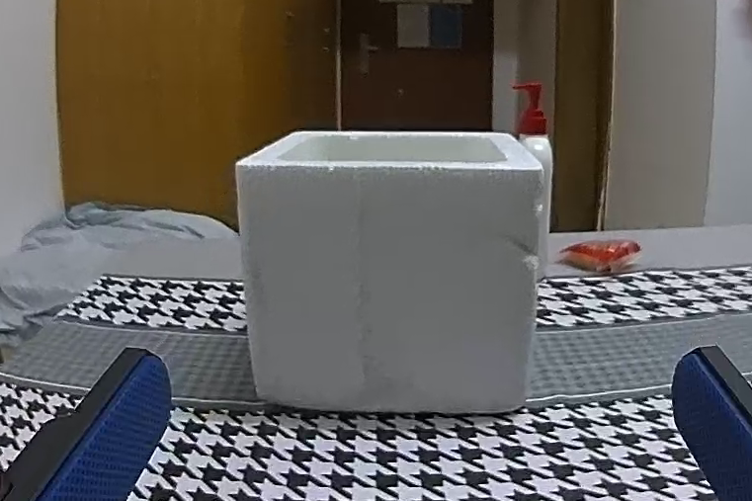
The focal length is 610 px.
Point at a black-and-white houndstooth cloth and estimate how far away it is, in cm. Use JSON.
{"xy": [230, 473], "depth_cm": 30.1}
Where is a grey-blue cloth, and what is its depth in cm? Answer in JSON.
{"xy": [66, 251], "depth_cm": 133.4}
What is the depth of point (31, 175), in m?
1.417
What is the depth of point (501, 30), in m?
4.089
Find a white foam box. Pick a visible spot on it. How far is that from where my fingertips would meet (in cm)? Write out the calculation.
Where the fingertips would meet: at (418, 332), depth ≈ 13.1 cm
White foam box: at (390, 251), depth ≈ 34.8 cm
Forward = object depth − fingertip depth = 34.8 − 13.1 = 21.7 cm
Right of the fingertips ≈ -1.6 cm
Down from the fingertips ≈ 1.0 cm
Distance = √(forward² + right² + down²) = √(21.7² + (-1.6)² + 1.0²) = 21.8 cm
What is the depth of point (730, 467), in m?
0.083
